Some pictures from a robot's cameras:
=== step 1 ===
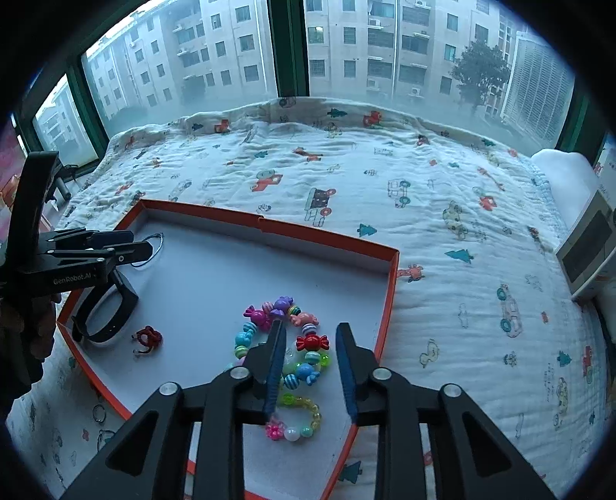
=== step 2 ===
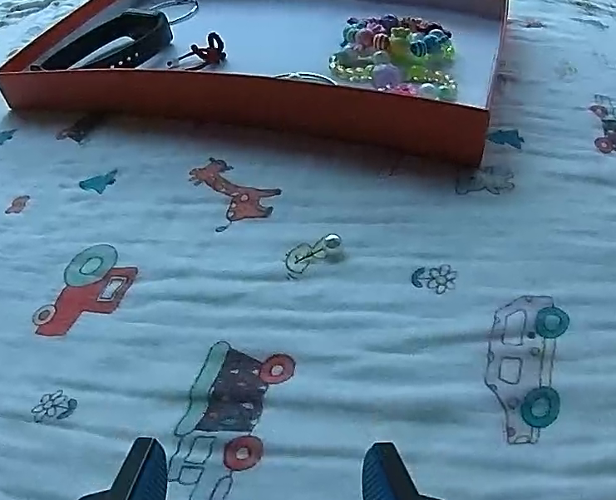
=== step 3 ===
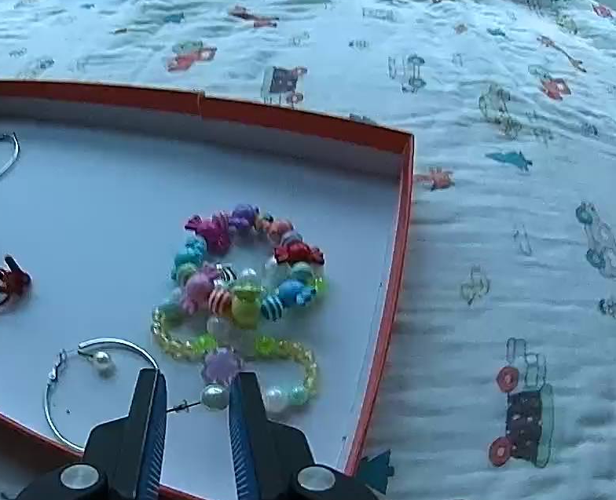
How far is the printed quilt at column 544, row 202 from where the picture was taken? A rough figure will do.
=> 10 inches
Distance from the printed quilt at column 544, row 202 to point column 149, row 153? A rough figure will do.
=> 9 inches
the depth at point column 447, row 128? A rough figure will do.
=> 11 inches
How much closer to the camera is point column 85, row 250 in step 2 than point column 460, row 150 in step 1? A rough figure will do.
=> 4 inches
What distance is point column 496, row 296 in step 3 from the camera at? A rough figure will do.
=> 8 inches
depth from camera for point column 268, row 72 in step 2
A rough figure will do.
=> 11 inches
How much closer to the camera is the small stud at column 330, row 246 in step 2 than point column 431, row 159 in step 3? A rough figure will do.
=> 3 inches
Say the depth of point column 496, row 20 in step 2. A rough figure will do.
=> 13 inches
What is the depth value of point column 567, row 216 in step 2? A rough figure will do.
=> 8 inches
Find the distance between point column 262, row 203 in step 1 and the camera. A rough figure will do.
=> 10 inches
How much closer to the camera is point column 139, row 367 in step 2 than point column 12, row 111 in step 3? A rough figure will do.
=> 5 inches
